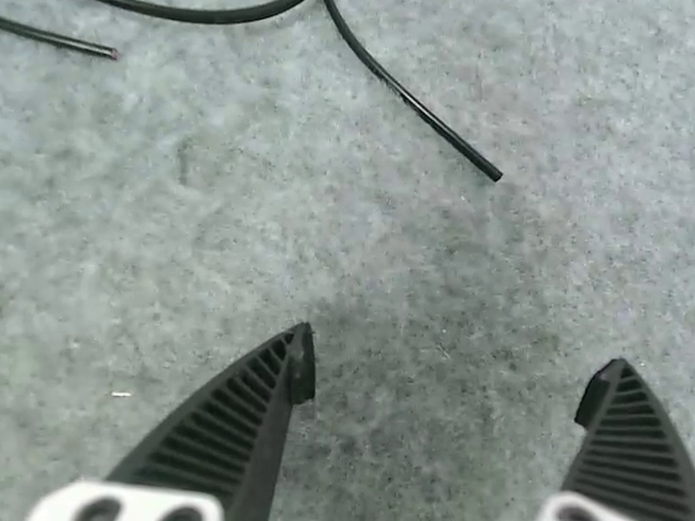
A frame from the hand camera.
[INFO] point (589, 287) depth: 17.9 cm
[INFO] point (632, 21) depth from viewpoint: 21.9 cm
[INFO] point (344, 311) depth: 15.3 cm
